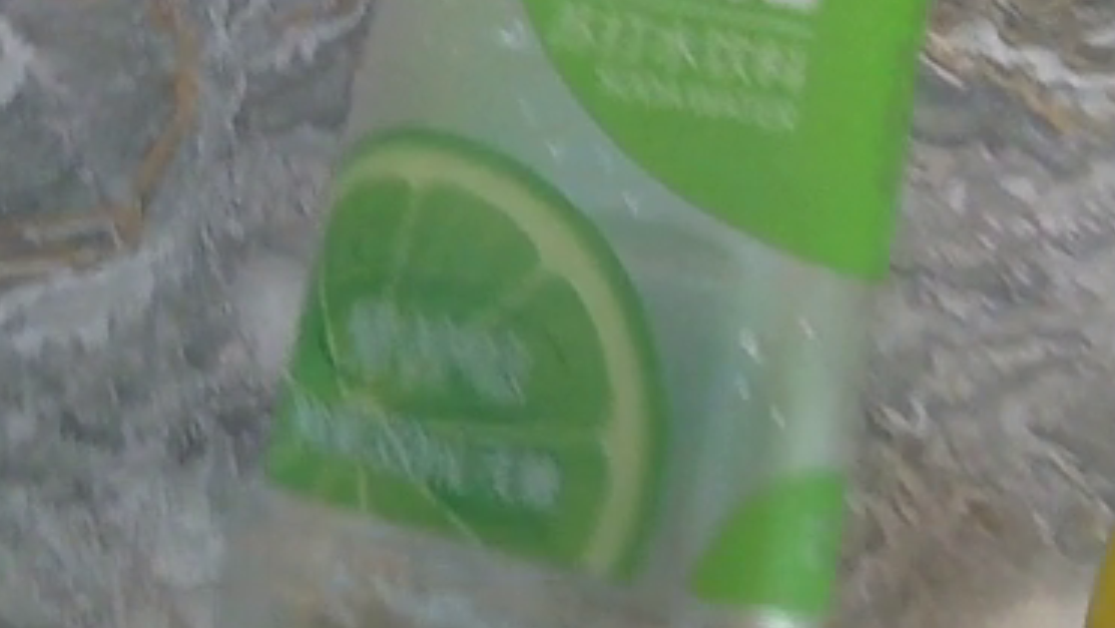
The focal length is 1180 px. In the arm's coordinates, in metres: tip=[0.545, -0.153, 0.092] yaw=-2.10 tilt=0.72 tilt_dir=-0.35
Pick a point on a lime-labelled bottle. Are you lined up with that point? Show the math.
Lime-labelled bottle: pixel (632, 241)
Going straight down, the gripper lands at: (528, 582)
Error right in the image ≈ 0.011 m
Error up in the image ≈ 0.029 m
Image right, in the arm's axes = (cos(yaw), sin(yaw)) = (cos(-2.10), sin(-2.10)) = (-0.505, -0.863)
Image up, in the arm's axes = (-sin(yaw), cos(yaw)) = (0.863, -0.505)
Move = error right · image right + error up · image up = 0.011 · (-0.505, -0.863) + 0.029 · (0.863, -0.505) = (0.019, -0.024) m
Target = tip + move = (0.545, -0.153) + (0.019, -0.024) = (0.564, -0.177) m
Distance to move = √(0.019² + (-0.024)²) = 0.031 m
Lined up (within 0.02 m)? 0.031 ≥ 0.02, so no
